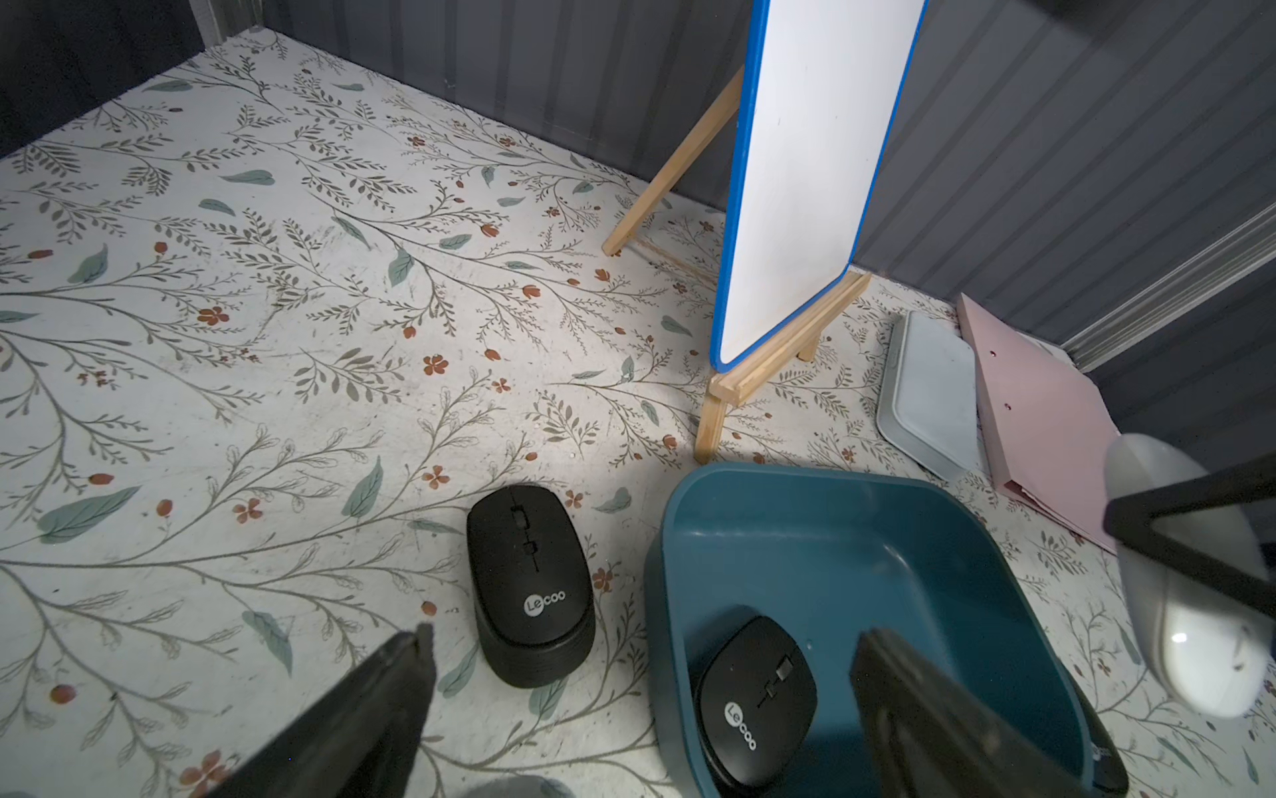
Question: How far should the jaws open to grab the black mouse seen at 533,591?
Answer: About 5.6 centimeters.

